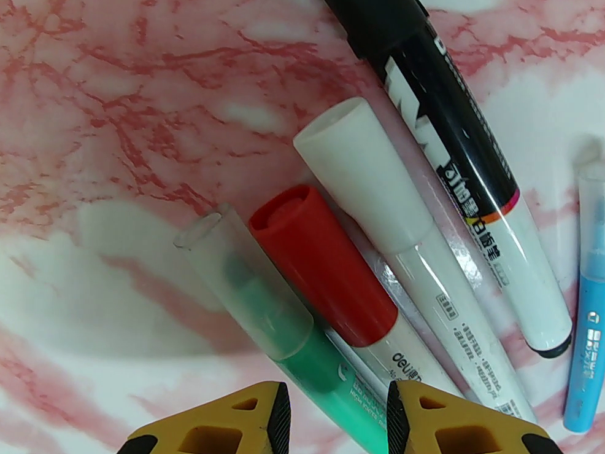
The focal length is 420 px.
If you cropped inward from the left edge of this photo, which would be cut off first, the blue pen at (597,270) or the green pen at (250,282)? the green pen
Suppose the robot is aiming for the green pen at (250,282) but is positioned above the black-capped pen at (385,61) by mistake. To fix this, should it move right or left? left
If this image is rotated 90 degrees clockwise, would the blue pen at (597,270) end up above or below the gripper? below
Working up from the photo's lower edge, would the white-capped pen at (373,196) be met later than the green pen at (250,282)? yes
